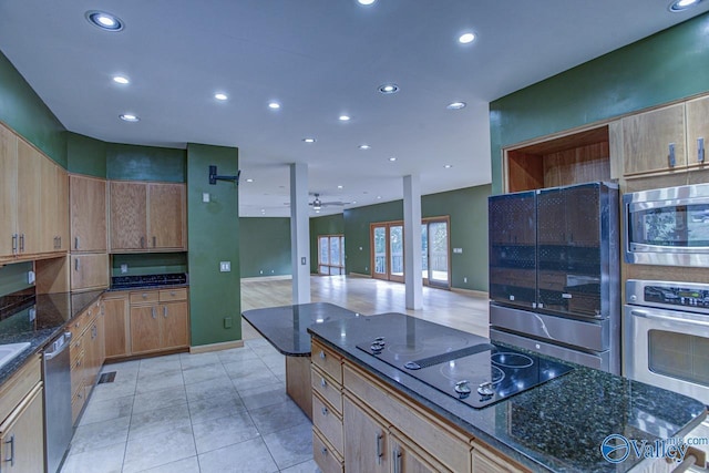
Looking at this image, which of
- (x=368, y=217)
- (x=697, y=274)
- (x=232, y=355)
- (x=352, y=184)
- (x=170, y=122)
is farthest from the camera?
(x=368, y=217)

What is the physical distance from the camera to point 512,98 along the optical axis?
3049 millimetres

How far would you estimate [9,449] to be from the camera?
156 cm

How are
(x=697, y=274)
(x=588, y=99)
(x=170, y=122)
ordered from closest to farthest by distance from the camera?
(x=697, y=274)
(x=588, y=99)
(x=170, y=122)

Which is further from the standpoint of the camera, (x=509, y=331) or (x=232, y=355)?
(x=232, y=355)

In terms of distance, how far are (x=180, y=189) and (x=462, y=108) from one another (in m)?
3.71

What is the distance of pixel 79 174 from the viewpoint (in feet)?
13.1

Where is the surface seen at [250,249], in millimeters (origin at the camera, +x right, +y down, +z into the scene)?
(-4195, 538, 14320)

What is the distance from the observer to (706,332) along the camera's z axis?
6.09 feet

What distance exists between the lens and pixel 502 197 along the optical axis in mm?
2785

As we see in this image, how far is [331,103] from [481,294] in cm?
667

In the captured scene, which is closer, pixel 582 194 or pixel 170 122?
pixel 582 194

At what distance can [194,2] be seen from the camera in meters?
1.83

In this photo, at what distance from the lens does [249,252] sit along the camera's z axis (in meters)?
14.3

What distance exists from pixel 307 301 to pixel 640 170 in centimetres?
433

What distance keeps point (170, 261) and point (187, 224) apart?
0.74 m

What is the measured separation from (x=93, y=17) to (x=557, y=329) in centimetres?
342

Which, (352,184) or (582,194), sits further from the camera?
(352,184)

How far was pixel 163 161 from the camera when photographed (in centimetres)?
473

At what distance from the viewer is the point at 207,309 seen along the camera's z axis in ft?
15.3

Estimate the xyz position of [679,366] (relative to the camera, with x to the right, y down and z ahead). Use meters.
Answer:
(1.83, 0.73, 1.99)

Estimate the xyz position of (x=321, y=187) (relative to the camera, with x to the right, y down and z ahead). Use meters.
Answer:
(-0.78, -1.17, 8.48)

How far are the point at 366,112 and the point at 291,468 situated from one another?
3015 millimetres
